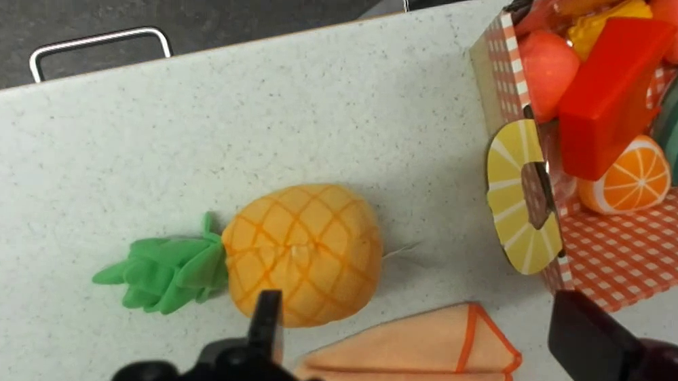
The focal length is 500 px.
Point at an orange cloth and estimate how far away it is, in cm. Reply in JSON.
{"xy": [425, 367], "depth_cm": 37.1}
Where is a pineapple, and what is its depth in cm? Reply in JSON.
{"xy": [298, 245], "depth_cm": 26.5}
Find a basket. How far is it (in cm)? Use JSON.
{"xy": [636, 253], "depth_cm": 31.0}
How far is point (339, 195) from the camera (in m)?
0.29
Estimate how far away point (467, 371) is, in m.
0.38
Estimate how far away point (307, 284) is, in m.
0.26
